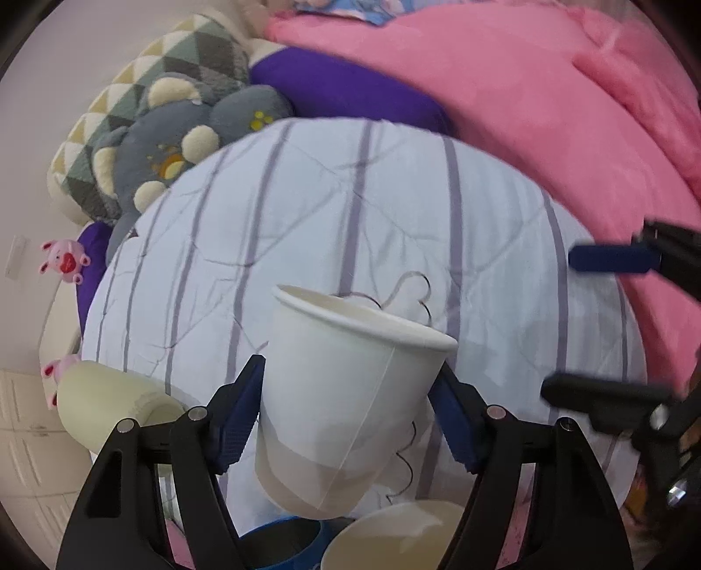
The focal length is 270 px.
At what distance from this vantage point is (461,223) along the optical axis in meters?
0.137

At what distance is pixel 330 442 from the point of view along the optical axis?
79 millimetres

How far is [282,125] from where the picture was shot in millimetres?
196

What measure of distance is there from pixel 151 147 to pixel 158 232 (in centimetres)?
45.3

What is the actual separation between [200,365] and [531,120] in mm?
525

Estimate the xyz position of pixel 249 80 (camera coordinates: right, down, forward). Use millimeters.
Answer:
(-243, -528, 501)

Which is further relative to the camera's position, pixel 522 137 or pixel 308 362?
pixel 522 137

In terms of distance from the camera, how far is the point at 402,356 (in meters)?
0.075

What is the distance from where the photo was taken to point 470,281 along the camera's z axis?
129 millimetres

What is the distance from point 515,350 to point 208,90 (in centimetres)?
74.4

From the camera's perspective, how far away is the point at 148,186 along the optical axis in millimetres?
470

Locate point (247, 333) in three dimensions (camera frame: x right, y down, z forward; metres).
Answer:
(-0.058, 0.026, 0.151)

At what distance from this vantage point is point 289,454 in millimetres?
84

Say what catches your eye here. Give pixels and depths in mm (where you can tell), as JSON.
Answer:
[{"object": "matt white paper cup", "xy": [346, 408], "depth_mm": 77}, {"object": "fuzzy pink blanket", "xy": [504, 97], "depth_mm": 308}, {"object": "cream bowl", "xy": [394, 539]}]

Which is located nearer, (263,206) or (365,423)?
(365,423)

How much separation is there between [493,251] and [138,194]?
0.692 m

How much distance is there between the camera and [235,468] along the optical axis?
0.438 ft

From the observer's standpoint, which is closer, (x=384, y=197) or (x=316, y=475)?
(x=316, y=475)
